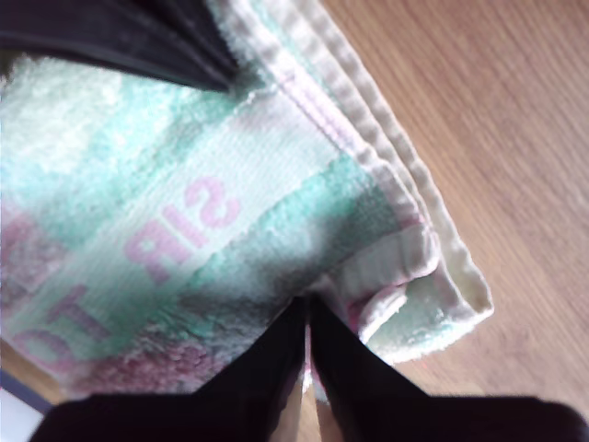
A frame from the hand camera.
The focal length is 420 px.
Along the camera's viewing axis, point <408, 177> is 11.2 cm out.
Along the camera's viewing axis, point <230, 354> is 12.1 cm out.
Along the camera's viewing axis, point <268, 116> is 10.2 cm out.
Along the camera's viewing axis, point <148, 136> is 10.1 cm out.
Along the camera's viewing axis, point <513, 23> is 12.0 cm out.
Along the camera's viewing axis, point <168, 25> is 8.0 cm out.
